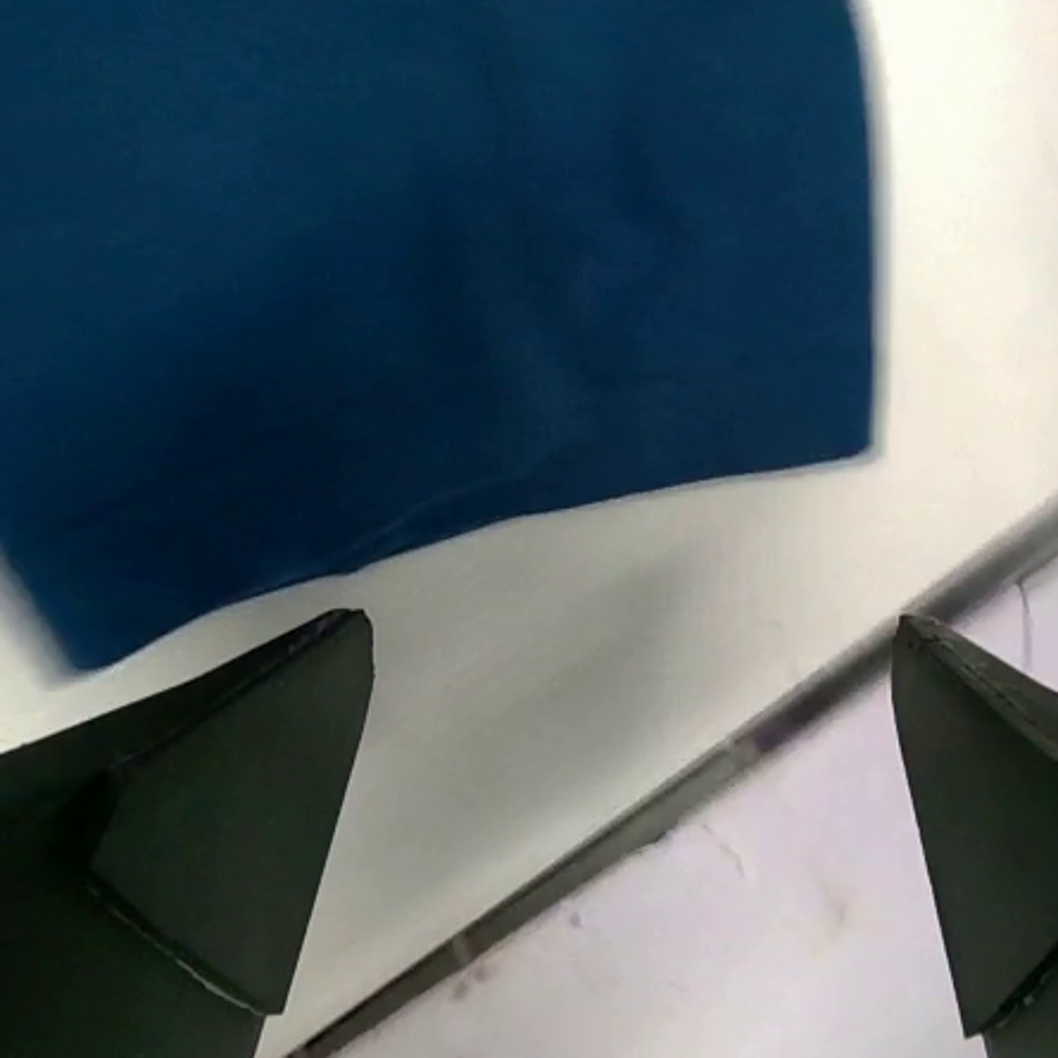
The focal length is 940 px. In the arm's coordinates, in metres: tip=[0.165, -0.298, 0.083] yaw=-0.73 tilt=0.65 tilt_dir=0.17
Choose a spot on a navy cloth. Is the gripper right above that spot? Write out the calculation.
Navy cloth: at (331, 260)
Where the gripper would land: (506, 500)
Gap right in the picture ≈ -0.030 m
Gap up in the picture ≈ 0.053 m
Picture right, in the arm's axes = (cos(yaw), sin(yaw)) = (cos(-0.73), sin(-0.73)) = (0.745, -0.667)
Picture up, in the arm's axes = (-sin(yaw), cos(yaw)) = (0.667, 0.745)
Move = gap right * picture right + gap up * picture up = -0.030 * (0.745, -0.667) + 0.053 * (0.667, 0.745) = (0.013, 0.059) m
New position = tip + move = (0.165, -0.298) + (0.013, 0.059) = (0.178, -0.239) m
Distance to move = sqrt(0.013^2 + 0.059^2) = 0.060 m
Lined up (within 0.02 m)? 0.060 >= 0.02, so no
